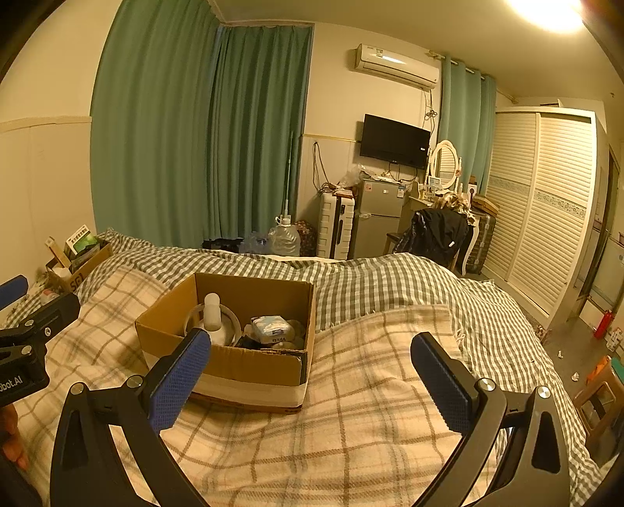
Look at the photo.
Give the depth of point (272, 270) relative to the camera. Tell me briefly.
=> Depth: 61 cm.
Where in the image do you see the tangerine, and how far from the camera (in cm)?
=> This image doesn't seem to have a tangerine in it.
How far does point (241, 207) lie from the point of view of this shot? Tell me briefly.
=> 237 cm.
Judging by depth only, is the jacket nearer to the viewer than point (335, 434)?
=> no
